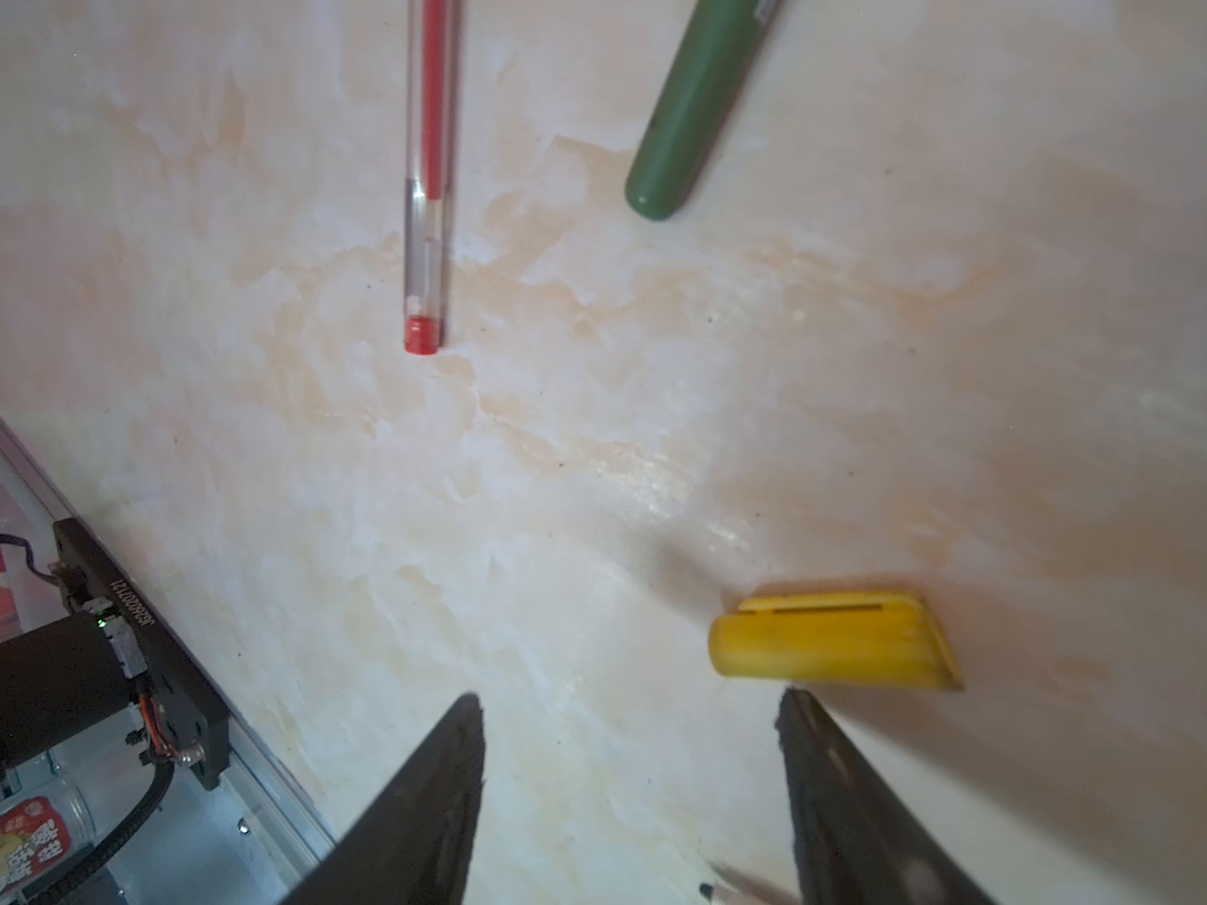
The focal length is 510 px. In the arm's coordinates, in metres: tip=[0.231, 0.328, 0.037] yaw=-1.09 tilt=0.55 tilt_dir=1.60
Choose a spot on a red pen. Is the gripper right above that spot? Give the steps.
Red pen: pixel (435, 145)
Where the gripper would land: (682, 650)
Offset right in the picture ≈ -0.063 m
Offset up in the picture ≈ 0.105 m
Picture right, in the arm's axes = (cos(yaw), sin(yaw)) = (cos(-1.09), sin(-1.09)) = (0.462, -0.887)
Picture up, in the arm's axes = (-sin(yaw), cos(yaw)) = (0.887, 0.462)
Move = offset right × picture right + offset up × picture up = -0.063 × (0.462, -0.887) + 0.105 × (0.887, 0.462) = (0.064, 0.104) m
Goal = tip + move = (0.231, 0.328) + (0.064, 0.104) = (0.295, 0.432) m
Length of the move = √(0.064² + 0.104²) = 0.122 m
Lined up (within 0.02 m)? 0.122 ≥ 0.02, so no
